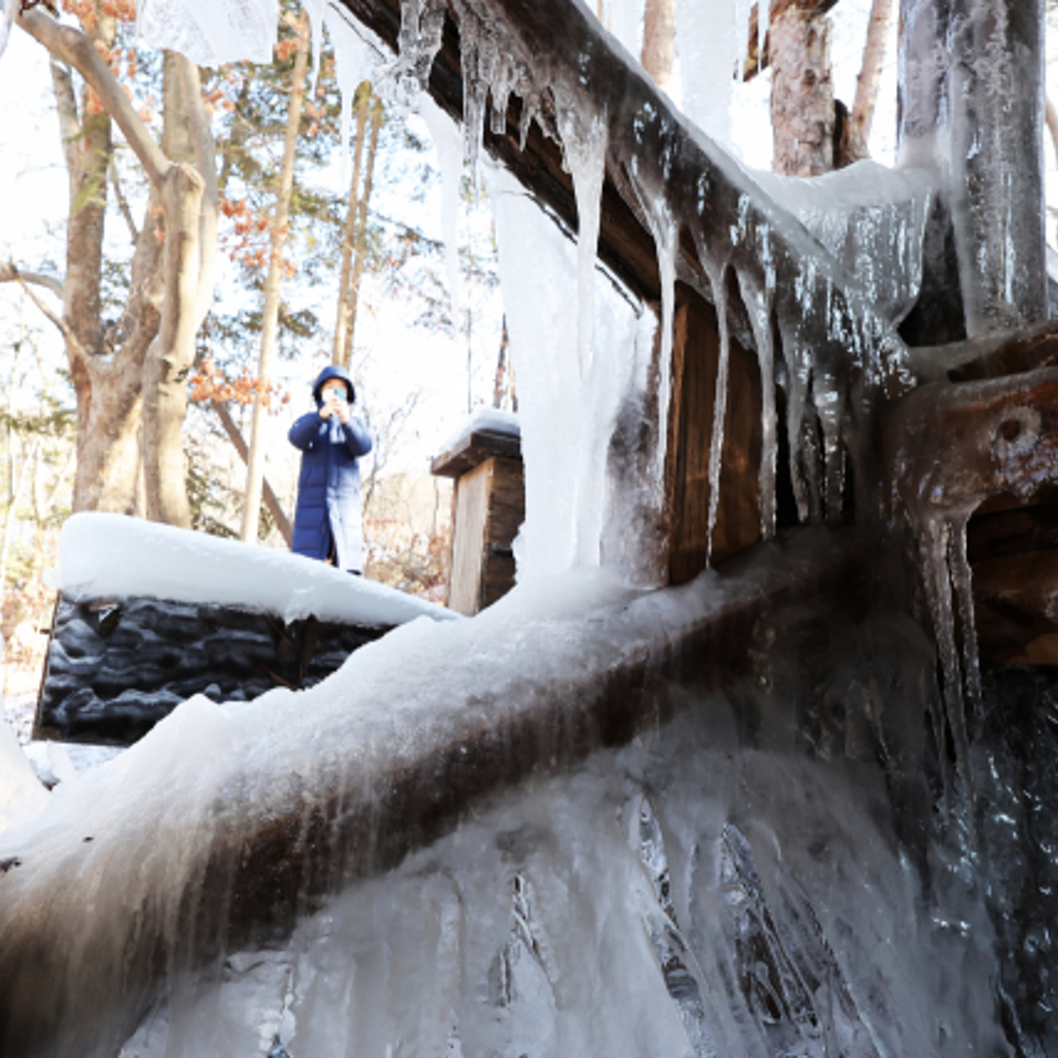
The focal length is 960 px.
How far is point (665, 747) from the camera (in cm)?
277.9
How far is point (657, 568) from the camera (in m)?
3.00
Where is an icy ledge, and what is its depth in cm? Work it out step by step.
Location: (221, 573)
Edges: (63, 548), (459, 618)
Apparent size = √((459 − 63)² + (618 − 548)²) = 402 px
Actual size ≈ 165.3 cm
Distance from the camera = focal length × actual size ÷ apparent size = 960 × 165.3 ÷ 402 = 394.7 cm
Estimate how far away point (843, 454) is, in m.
3.21
